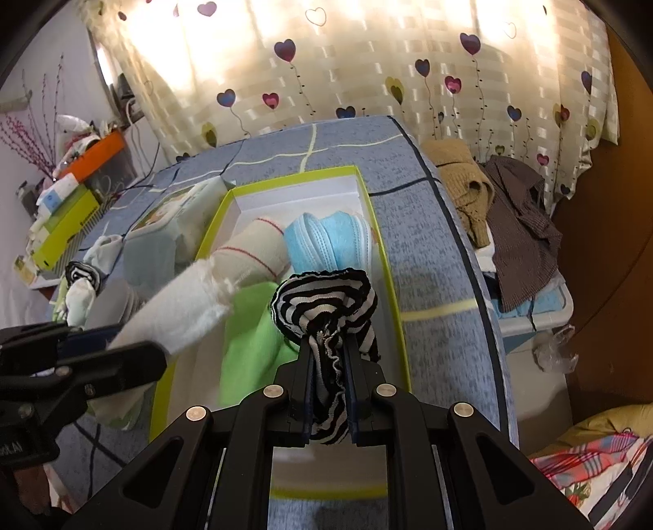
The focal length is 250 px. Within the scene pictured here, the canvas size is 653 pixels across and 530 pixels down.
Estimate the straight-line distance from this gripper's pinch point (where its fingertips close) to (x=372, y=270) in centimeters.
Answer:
6.1

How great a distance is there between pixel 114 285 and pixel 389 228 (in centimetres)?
25.9

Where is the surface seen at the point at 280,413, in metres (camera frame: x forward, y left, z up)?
(0.072, 0.015, -0.044)

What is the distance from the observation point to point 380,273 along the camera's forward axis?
0.531 ft

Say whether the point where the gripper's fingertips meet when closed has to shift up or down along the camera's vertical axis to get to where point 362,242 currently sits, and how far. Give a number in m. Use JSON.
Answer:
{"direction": "up", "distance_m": 0.058}

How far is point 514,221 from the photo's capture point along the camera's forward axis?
46.3 centimetres

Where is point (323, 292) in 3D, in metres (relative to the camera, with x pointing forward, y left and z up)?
(0.121, 0.001, -0.008)

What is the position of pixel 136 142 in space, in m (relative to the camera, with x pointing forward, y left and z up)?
(0.592, 0.656, 0.469)

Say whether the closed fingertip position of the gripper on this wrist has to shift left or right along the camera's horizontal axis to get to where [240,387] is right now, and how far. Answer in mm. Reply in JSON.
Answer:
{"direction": "left", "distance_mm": 52}

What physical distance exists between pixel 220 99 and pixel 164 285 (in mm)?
514

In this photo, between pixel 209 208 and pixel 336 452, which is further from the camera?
pixel 209 208

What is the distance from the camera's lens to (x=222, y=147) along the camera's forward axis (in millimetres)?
519

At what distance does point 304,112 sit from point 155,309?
63.7cm

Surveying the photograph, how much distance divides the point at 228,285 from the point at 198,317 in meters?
0.019

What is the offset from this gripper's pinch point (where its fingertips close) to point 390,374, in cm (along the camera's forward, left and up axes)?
(0.1, -3.5, -1.8)

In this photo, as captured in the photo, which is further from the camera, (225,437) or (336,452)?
(336,452)

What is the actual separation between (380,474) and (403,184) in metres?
0.268

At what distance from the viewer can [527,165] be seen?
51.9 centimetres

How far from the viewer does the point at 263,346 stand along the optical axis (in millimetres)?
143

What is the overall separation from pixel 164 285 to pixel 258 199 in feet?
0.498

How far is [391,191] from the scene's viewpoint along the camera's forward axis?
0.258 metres

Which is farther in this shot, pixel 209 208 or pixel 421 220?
pixel 209 208

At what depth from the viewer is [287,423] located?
2.68 inches

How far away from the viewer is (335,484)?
0.342ft

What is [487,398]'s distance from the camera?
0.113 m

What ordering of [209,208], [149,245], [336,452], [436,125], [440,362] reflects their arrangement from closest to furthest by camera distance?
[336,452], [440,362], [149,245], [209,208], [436,125]

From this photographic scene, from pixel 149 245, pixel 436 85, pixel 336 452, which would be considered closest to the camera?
pixel 336 452
